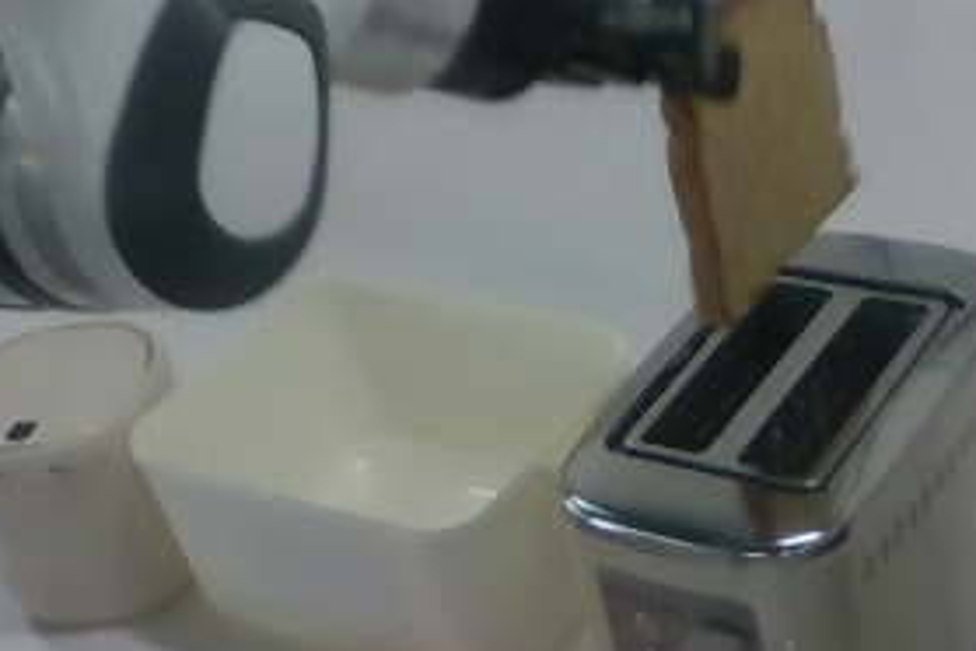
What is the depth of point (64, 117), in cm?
67.5
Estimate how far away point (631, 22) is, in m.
0.820
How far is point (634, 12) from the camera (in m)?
0.820
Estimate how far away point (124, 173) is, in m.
0.669
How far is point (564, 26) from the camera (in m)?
0.805
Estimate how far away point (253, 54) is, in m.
0.679
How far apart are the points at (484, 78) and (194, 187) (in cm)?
17.0
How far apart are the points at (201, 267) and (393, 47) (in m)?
0.123
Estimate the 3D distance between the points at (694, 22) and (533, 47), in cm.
6.6
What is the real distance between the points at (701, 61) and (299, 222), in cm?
21.6
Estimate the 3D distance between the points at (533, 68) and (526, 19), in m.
0.023
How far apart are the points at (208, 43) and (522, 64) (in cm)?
16.7
